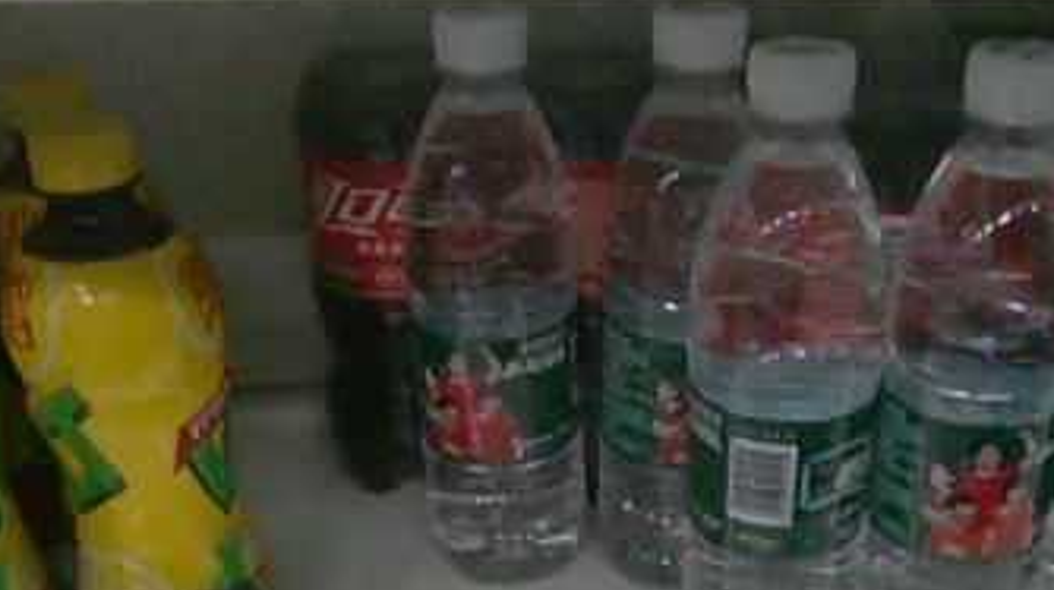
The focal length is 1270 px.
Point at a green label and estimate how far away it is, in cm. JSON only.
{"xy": [777, 484], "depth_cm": 40.8}
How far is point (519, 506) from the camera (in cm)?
49.3
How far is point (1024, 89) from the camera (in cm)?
36.0
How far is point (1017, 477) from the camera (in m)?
0.403
